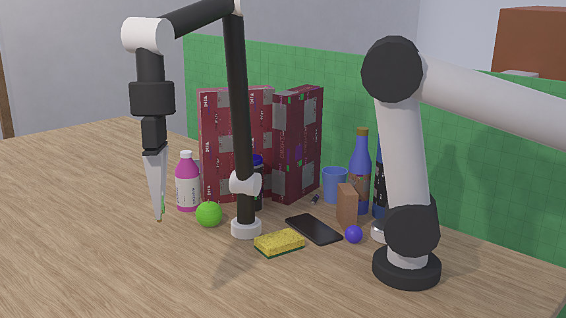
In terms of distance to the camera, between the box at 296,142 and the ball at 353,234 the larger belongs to the box.
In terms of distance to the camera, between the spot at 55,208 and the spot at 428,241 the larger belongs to the spot at 55,208.
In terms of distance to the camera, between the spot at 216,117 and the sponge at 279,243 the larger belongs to the spot at 216,117.
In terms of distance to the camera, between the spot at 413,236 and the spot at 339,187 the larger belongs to the spot at 339,187.
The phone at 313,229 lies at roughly 1.3 metres from the camera.
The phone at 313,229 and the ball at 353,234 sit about 0.1 metres from each other.
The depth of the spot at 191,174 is 1.3 metres.
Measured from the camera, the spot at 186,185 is 1.3 metres away.
